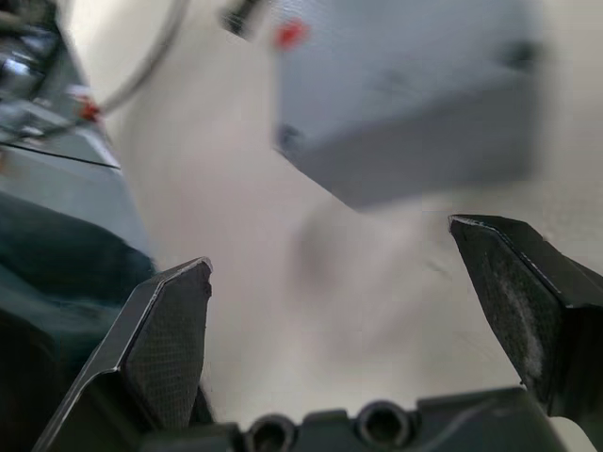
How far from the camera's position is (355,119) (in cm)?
9.3

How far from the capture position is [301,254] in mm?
160

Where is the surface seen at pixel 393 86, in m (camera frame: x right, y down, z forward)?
(0.022, -0.034, 0.090)

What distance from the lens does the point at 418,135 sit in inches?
3.79

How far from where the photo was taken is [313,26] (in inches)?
4.34

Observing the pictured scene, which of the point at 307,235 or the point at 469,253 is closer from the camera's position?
the point at 469,253

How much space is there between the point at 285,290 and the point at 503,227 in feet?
0.32

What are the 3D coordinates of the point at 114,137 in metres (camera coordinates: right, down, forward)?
(-0.132, -0.061, 0.258)

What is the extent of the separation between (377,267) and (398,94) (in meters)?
0.07

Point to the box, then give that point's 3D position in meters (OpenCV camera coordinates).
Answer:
[405,95], at (0.025, -0.031, 0.087)

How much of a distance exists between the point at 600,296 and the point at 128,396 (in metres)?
0.08

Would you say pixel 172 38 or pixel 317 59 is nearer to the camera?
pixel 317 59

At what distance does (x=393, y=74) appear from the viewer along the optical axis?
0.09 meters

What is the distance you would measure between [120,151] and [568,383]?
265 millimetres

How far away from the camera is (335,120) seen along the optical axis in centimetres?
9.6

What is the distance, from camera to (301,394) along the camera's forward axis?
0.14 metres

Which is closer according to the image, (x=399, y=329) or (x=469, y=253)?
(x=469, y=253)

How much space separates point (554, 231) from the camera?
0.12 metres
